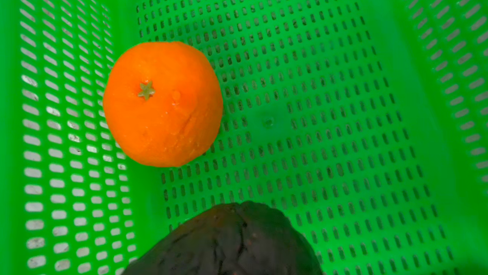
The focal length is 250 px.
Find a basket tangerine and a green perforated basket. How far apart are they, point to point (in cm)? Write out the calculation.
Basket tangerine: at (163, 99), depth ≈ 13.8 cm
Green perforated basket: at (395, 53), depth ≈ 17.2 cm
Gap in the image plane ≈ 15.5 cm
Depth gap = 17.2 − 13.8 = 3.4 cm
Distance = √(gap in the image plane² + depth gap²) = √(15.5² + 3.4²) = 15.9 cm
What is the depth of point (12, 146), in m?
0.110
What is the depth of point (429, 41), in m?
0.157
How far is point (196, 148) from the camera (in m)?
0.152
